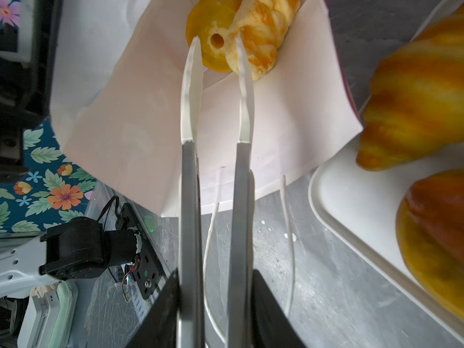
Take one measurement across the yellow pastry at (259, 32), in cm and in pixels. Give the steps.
Actual size ~ 5.0 cm
Edge pixels: (232, 21), (282, 42)
Apparent size = sqrt((282 - 232)**2 + (42 - 21)**2) = 54 px
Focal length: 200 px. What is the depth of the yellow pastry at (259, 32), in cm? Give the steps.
Distance = focal length * actual size / apparent size = 200 * 5.0 / 54 = 18.5 cm
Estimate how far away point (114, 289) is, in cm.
45.5
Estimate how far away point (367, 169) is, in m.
0.168
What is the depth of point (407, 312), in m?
0.156
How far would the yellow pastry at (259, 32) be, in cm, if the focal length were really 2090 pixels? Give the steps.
Distance = focal length * actual size / apparent size = 2090 * 5.0 / 54 = 193.5 cm
